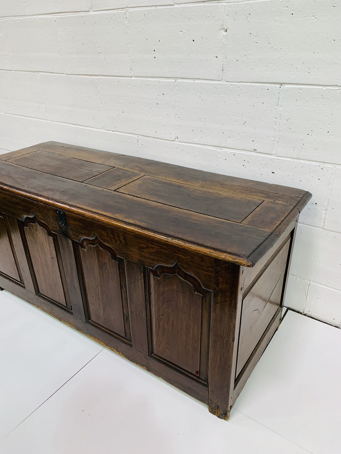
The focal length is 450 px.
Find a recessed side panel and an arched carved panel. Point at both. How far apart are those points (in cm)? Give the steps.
Recessed side panel: pixel (261, 305), depth ≈ 150.8 cm
Arched carved panel: pixel (179, 319), depth ≈ 140.3 cm
Difference across the image ≈ 27.5 cm
Depth difference = 150.8 - 140.3 = 10.5 cm
Distance = sqrt(difference across the image^2 + depth difference^2) = sqrt(27.5^2 + 10.5^2) = 29.4 cm
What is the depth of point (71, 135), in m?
2.19
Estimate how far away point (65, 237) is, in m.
1.56
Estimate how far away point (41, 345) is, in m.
1.75
